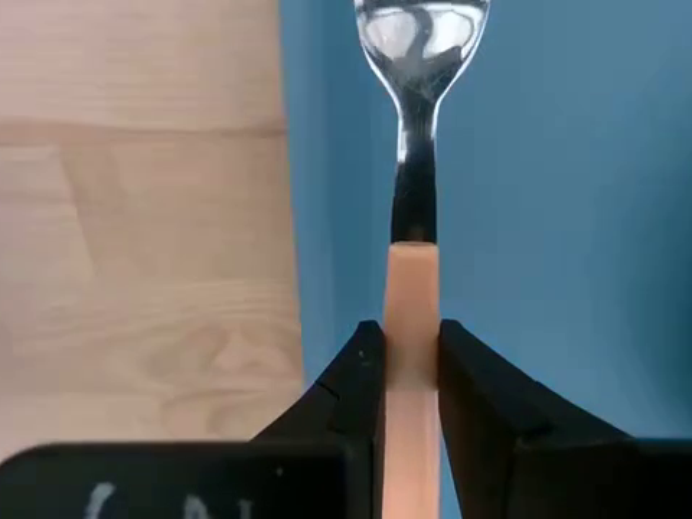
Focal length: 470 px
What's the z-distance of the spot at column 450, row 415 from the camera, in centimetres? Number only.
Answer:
8.0
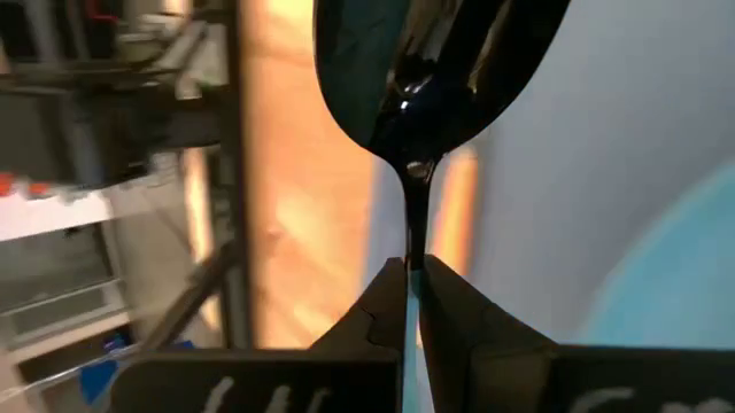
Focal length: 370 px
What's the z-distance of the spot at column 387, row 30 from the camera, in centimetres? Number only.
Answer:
7.5
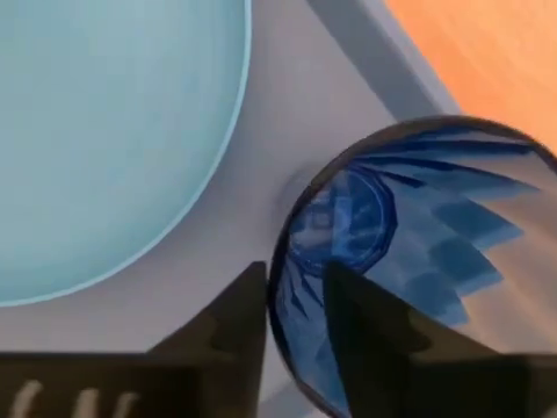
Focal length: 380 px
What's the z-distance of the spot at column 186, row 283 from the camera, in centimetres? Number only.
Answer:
20.4
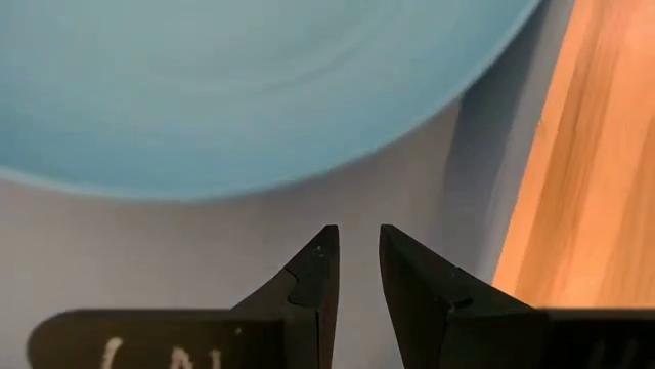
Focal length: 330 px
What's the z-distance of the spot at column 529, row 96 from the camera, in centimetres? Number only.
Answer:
12.2
